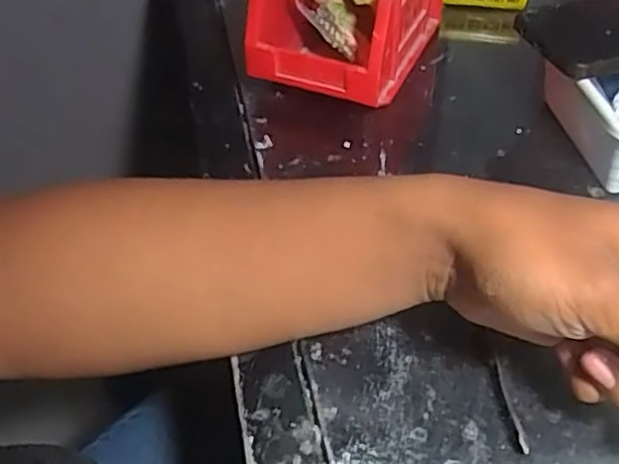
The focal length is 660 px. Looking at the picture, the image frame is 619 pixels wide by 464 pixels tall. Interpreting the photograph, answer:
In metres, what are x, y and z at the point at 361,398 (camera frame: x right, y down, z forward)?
(0.026, 0.081, 0.323)

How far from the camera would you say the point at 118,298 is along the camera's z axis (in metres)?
0.32

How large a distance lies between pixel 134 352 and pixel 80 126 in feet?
1.89

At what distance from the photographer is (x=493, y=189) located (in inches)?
10.70

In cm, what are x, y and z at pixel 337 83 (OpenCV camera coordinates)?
(2.0, -10.3, 45.5)

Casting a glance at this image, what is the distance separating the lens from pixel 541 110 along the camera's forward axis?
0.47 meters

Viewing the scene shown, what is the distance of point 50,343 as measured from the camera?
334mm

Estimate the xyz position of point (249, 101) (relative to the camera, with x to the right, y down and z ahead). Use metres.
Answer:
(-0.042, -0.097, 0.496)

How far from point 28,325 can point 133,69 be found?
0.53 m

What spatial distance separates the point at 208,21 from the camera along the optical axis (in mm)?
575

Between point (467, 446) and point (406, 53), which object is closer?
point (467, 446)

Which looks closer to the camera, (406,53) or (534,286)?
(534,286)

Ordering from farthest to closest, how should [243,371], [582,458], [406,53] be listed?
[406,53] > [243,371] > [582,458]

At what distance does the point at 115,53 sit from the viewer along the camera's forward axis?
0.79 meters

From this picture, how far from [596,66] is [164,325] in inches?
11.59

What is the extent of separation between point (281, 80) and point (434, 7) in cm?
16.1

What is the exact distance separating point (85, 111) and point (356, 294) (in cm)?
62.3

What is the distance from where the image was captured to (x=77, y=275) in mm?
329

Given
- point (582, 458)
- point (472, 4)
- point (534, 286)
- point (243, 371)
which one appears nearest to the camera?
point (534, 286)

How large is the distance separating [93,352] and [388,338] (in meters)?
0.14

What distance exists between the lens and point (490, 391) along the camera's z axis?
320 millimetres

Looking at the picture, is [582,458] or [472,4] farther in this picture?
[472,4]

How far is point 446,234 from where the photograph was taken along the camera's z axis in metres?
0.27
